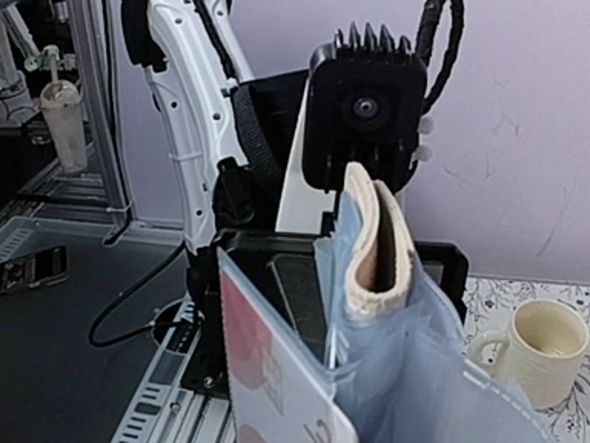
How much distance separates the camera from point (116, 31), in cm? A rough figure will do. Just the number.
67

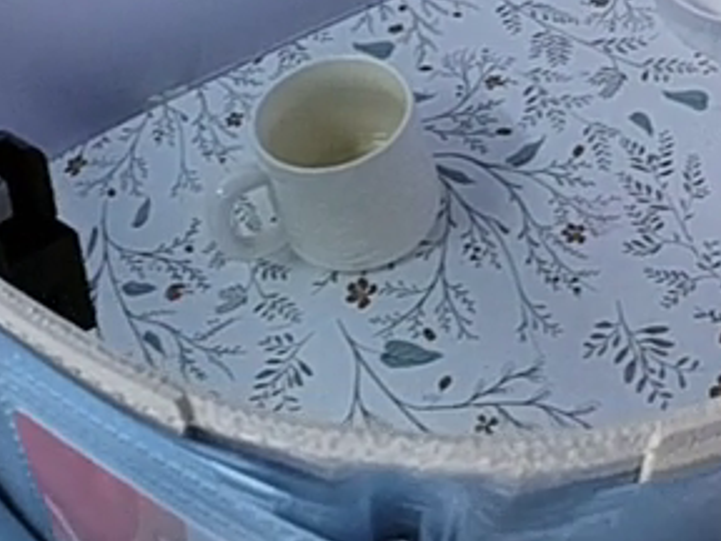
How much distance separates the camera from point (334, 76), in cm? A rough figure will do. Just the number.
47

